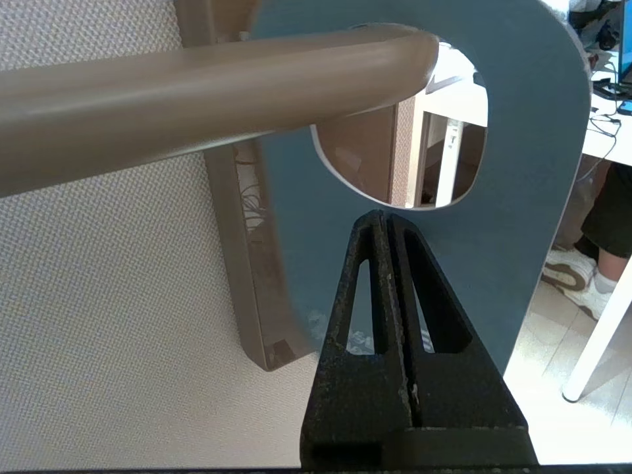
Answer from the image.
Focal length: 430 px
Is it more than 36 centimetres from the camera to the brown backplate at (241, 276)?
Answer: Nope
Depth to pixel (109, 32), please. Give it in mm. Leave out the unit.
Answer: 137
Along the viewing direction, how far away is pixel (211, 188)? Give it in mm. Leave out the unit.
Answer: 177
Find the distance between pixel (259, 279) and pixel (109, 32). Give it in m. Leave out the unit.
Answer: 0.108
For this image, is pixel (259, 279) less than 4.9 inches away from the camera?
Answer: Nope
